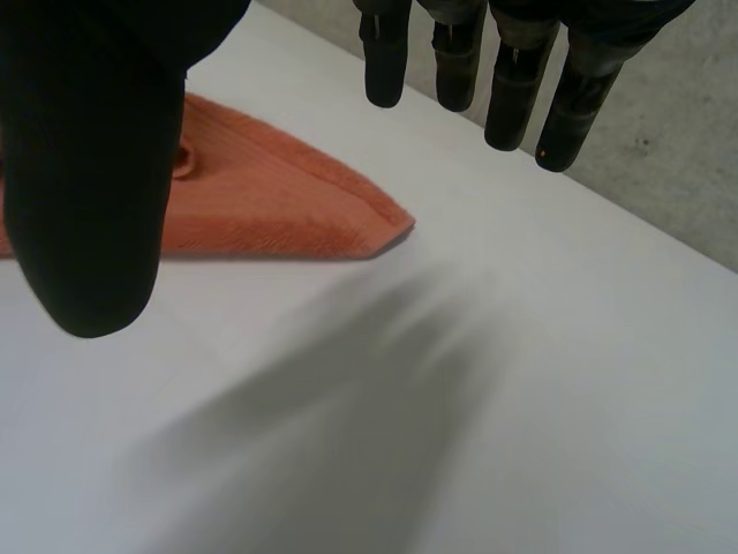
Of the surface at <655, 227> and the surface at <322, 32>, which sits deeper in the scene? The surface at <322, 32>.
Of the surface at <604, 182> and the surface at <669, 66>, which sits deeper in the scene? The surface at <604, 182>.
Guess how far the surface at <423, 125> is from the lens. 56.0 centimetres.
